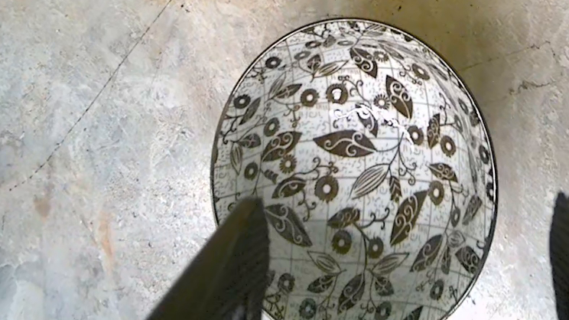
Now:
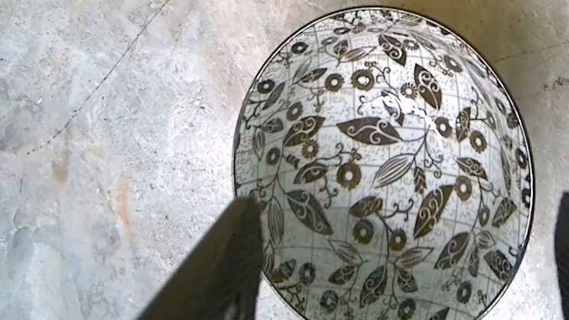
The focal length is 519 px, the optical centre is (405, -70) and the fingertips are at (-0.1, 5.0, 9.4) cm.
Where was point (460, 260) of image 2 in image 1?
[434, 261]
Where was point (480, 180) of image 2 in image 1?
[451, 183]
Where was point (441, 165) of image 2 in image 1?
[415, 172]
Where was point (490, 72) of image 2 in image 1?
[452, 74]
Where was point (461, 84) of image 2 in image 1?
[430, 91]
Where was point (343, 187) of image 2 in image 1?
[321, 200]
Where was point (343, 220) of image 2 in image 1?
[321, 232]
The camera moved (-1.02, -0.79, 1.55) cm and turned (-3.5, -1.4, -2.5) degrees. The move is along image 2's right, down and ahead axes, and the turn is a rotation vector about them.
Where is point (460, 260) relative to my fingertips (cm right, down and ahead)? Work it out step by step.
In image 1: (434, 261)
Lens distortion: small
Without the rotation = (434, 261) rotated by (3.5, 1.4, 2.5) degrees = (432, 220)
Shift in y = 220 - 260 = -40 px
Pixels from centre = 220 - (-70) = 290 px
Depth = (focal length × move down - pixels from centre × move ahead) / shift = (519 × (-0.79) - 290 × 1.55) / (-40) = (-410.01 - 449.5) / (-40) = -859.51 / (-40) = 21.5 cm
Right of the camera ≈ 2.2 cm
Down from the camera ≈ 12.8 cm
Offset = (right, down, depth) - fingertips = (2.2, 12.8, 21.5) - (-0.1, 5.0, 9.4) = (2.3, 7.8, 12.1) cm
If I closed now, would that point be between the fingertips? no
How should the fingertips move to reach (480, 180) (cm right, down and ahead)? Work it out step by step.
In image 1: (451, 183)
Lens distortion: small
Without the rotation = (451, 183) rotated by (3.5, 1.4, 2.5) degrees = (452, 147)
Shift in y = 147 - 180 = -33 px
Pixels from centre = 147 - (-70) = 217 px
Depth = (focal length × move down - pixels from centre × move ahead) / shift = (519 × (-0.79) - 217 × 1.55) / (-33) = (-410.01 - 336.35) / (-33) = -746.36 / (-33) = 22.6 cm
Right of the camera ≈ 3.2 cm
Down from the camera ≈ 10.2 cm
Offset = (right, down, depth) - fingertips = (3.2, 10.2, 22.6) - (-0.1, 5.0, 9.4) = (3.3, 5.2, 13.2) cm
If I closed now, would that point be between the fingertips? no
